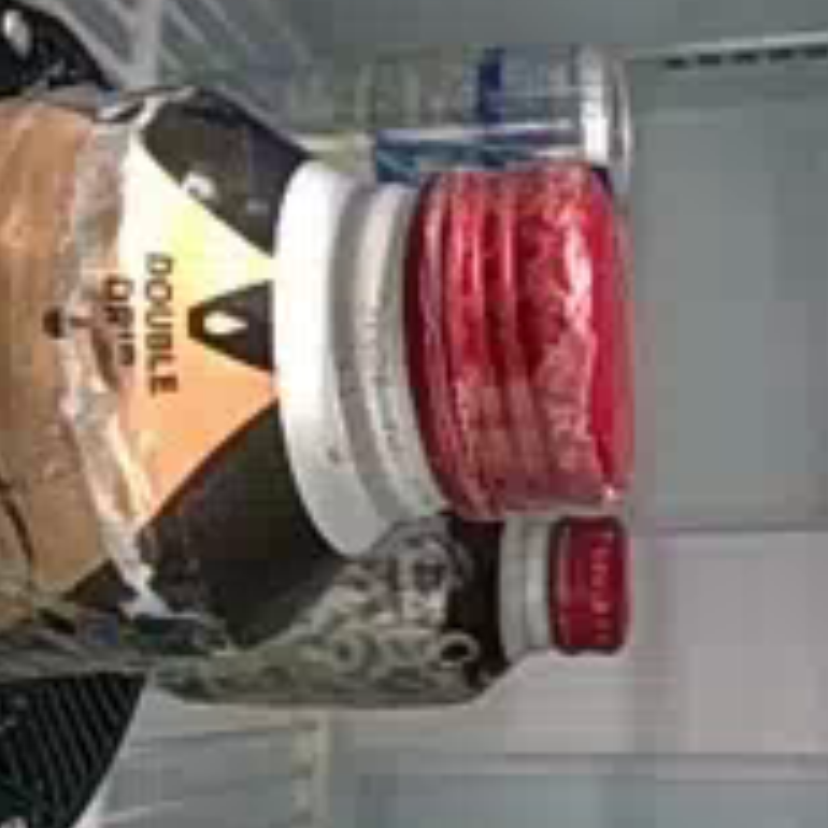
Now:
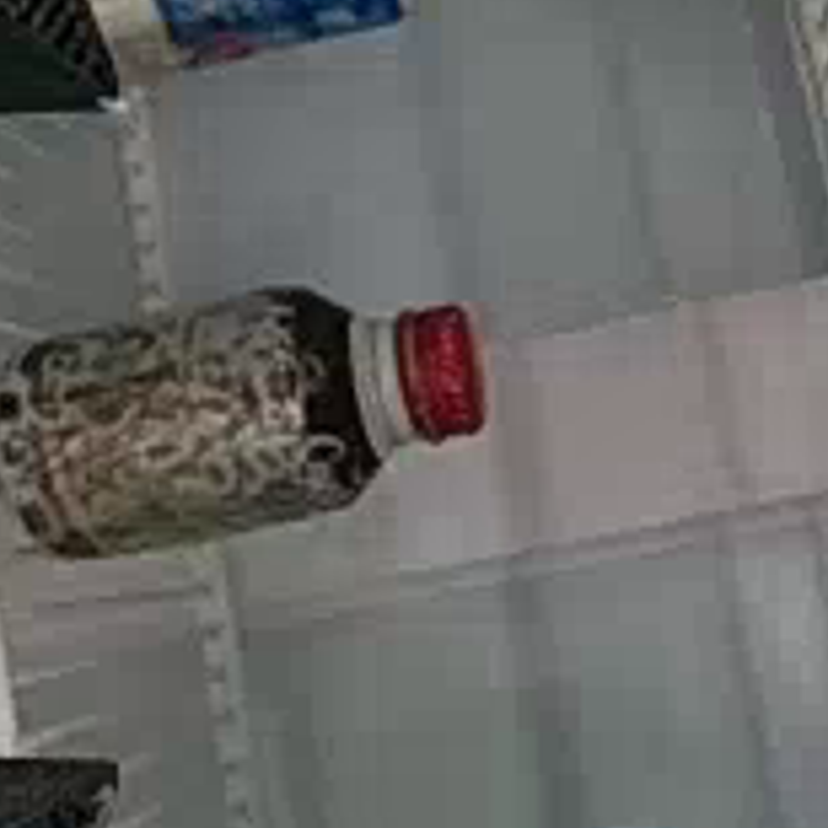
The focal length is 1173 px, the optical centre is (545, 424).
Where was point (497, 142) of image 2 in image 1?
[681, 328]
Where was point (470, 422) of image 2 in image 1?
[609, 641]
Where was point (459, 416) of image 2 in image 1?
[600, 636]
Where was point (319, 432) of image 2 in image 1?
[456, 630]
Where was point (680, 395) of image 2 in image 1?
[826, 621]
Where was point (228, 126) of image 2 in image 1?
hidden
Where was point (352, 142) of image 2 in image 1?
hidden
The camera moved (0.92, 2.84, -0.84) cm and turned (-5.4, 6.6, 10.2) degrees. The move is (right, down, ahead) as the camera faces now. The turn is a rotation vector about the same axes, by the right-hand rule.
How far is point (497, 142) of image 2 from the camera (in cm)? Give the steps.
Match in image 1: (681, 328)
Lens distortion: small
Corrected for the turn = (681, 328) rotated by (5.4, -6.6, -10.2) degrees = (518, 206)
Shift in y = 206 - 142 = 64 px
Pixels from centre = 206 - 424 = -218 px
Depth = (focal length × move down - pixels from centre × move ahead) / shift = (1173 × 2.84 - (-218) × (-0.84)) / 64 = (3331.32 - 183.12) / 64 = 3148.2 / 64 = 49.2 cm
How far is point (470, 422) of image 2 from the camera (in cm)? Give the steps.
Match in image 1: (609, 641)
Lens distortion: small
Corrected for the turn = (609, 641) rotated by (5.4, -6.6, -10.2) degrees = (502, 526)
Shift in y = 526 - 422 = 104 px
Pixels from centre = 526 - 424 = 102 px
Depth = (focal length × move down - pixels from centre × move ahead) / shift = (1173 × 2.84 - 102 × (-0.84)) / 104 = (3331.32 - (-85.68)) / 104 = 3417 / 104 = 32.9 cm
